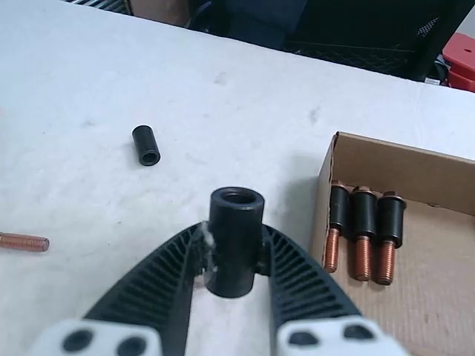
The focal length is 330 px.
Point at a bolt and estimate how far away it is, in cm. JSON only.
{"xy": [22, 242], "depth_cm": 21.5}
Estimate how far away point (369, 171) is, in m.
0.27
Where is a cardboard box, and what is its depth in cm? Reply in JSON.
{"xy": [415, 170], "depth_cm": 25.5}
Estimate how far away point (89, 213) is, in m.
0.24
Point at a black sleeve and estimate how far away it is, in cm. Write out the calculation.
Position in the image: (236, 237)
Edge pixels: (228, 297), (233, 187)
Size in pixels = sqrt((233 - 228)^2 + (297 - 187)^2) = 110 px
Physical size ≈ 4.3 cm
Depth = focal length * physical size / size in pixels = 330 * 4.3 / 110 = 12.9 cm
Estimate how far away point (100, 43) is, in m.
0.40
